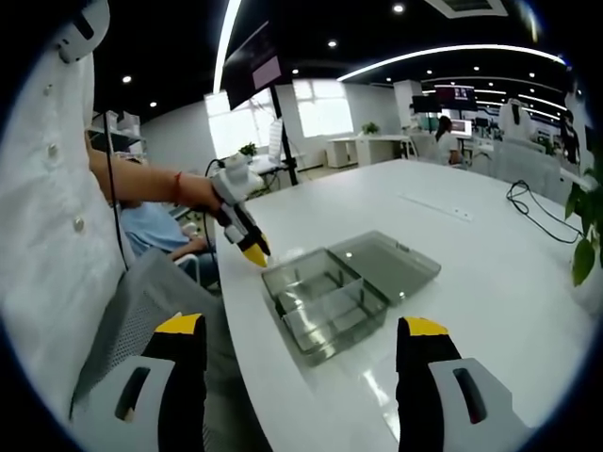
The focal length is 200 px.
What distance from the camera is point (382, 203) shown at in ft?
1.87

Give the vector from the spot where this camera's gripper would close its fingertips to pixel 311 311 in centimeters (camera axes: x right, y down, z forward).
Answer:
(0.7, 3.7, 10.4)

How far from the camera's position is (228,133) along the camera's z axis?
430.4cm

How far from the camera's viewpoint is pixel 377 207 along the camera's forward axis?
552 millimetres

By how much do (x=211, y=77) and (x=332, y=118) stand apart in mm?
3449

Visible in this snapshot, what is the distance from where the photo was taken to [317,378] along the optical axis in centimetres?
18.0

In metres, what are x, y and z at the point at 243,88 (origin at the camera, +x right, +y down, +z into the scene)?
(-0.335, -0.811, 0.890)

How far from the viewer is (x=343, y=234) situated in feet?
1.50

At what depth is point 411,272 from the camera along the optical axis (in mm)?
267

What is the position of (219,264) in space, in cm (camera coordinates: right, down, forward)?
(-19.8, 8.1, 44.2)

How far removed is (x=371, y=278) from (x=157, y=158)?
18.127ft

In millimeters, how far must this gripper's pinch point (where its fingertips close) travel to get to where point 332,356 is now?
123

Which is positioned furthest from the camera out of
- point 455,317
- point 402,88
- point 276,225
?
point 402,88

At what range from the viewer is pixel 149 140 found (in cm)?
360.1

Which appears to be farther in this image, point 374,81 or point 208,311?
point 374,81

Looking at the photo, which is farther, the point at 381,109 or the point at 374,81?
the point at 381,109

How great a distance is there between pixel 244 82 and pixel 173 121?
451.1 centimetres

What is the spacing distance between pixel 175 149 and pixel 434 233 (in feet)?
17.66

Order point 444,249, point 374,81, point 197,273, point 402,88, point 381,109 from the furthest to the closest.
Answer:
point 381,109
point 374,81
point 402,88
point 197,273
point 444,249

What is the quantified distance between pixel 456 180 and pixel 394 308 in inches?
29.88

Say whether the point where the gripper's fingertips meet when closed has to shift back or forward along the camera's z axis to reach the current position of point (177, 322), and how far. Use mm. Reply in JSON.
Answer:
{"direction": "back", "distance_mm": 36}

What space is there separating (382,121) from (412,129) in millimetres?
2655

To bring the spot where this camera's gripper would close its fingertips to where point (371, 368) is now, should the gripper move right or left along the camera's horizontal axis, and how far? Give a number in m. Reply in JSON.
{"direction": "right", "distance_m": 0.075}

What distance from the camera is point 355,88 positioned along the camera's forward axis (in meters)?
4.83

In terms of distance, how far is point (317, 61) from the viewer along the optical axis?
356.4cm

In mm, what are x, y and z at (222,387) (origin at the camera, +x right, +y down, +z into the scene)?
(-96, 190, 170)

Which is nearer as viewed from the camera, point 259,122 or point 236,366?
point 236,366
